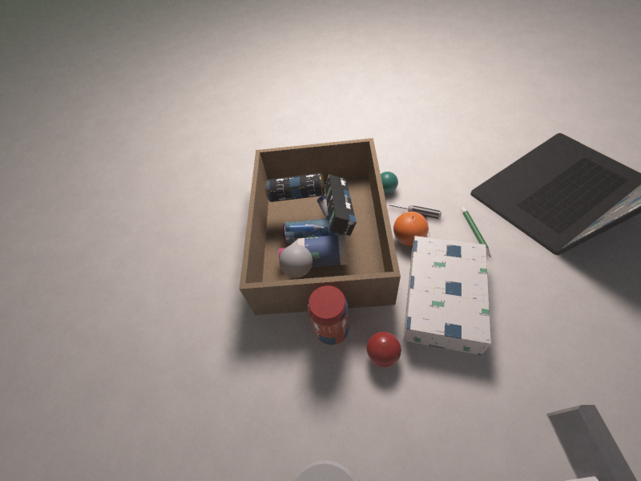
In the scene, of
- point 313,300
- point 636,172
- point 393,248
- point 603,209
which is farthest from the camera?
point 636,172

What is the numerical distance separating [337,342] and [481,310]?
10.87 inches

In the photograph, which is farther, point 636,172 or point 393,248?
point 636,172

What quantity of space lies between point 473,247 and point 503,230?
148mm

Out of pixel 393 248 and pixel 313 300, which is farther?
pixel 393 248

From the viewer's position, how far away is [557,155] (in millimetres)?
909

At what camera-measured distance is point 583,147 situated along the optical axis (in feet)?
3.01

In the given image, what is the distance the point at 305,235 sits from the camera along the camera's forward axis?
794 mm

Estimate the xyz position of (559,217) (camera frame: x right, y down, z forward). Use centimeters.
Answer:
(55.4, -5.3, 79.0)

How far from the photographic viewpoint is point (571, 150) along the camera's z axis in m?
0.91

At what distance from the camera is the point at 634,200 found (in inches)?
25.60

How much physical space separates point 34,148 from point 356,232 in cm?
117.9

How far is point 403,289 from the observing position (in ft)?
2.42

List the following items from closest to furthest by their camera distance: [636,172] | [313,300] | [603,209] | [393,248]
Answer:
[313,300], [393,248], [603,209], [636,172]

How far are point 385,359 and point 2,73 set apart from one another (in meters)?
2.10

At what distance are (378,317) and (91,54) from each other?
1.80m

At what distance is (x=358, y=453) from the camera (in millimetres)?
570

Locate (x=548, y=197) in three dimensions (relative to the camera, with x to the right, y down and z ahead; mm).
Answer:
(554, -104, 829)

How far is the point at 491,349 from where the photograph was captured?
647 mm

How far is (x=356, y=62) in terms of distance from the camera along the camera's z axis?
1318 mm

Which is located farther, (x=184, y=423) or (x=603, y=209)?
(x=603, y=209)

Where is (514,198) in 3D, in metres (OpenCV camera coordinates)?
(0.477, -0.103, 0.837)

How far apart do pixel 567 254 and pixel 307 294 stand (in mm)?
578
